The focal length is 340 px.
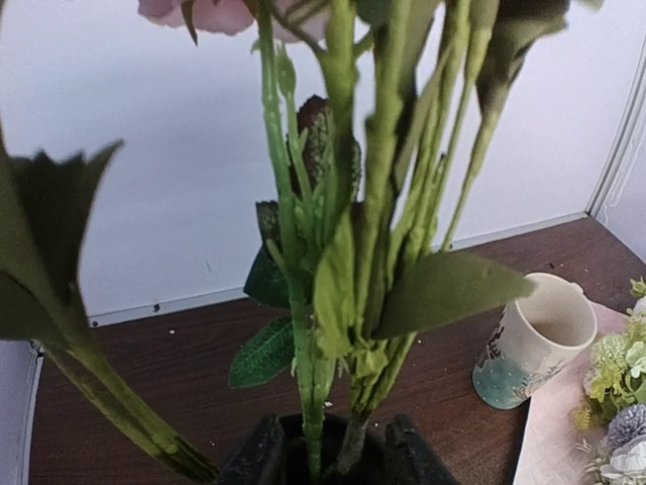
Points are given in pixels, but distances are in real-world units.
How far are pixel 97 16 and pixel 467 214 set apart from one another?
57.5cm

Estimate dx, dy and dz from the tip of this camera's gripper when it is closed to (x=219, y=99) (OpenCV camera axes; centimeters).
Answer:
(-11.5, -20.8, 21.6)

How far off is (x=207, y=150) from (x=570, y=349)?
39.9cm

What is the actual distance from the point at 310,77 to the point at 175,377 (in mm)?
363

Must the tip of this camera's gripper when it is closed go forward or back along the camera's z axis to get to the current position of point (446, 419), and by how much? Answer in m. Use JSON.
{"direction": "forward", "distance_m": 0.226}

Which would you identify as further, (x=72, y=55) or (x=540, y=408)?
(x=540, y=408)

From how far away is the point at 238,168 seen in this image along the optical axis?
0.363 meters

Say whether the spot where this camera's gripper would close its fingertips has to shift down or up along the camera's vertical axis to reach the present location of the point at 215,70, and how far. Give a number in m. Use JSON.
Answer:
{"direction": "up", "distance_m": 0.233}

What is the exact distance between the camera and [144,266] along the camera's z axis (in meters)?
0.394

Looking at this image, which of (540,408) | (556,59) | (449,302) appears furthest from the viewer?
(556,59)

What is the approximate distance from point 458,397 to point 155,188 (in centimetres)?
41.1

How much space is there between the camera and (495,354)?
11.85 inches

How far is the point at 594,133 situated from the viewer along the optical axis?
535 mm

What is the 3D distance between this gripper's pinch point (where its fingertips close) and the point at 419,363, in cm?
31.0

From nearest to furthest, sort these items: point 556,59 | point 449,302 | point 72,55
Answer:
point 449,302
point 72,55
point 556,59

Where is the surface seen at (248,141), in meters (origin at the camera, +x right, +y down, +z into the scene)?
(-0.090, -0.120, 0.349)

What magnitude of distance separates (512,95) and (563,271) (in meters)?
0.313

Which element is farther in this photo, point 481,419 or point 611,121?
point 611,121

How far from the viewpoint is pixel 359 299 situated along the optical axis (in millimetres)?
72

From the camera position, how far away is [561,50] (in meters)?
0.389

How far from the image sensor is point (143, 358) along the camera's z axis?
35.8 centimetres

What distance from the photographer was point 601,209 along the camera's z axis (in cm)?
67.6

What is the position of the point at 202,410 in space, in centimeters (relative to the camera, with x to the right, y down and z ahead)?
(-13.7, 16.7, 31.6)

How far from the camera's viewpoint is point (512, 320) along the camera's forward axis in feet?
0.885

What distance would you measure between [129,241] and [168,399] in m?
0.192

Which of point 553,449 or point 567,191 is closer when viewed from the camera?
point 553,449

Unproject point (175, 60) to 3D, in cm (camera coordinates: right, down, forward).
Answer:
(-15.1, -18.5, 26.8)
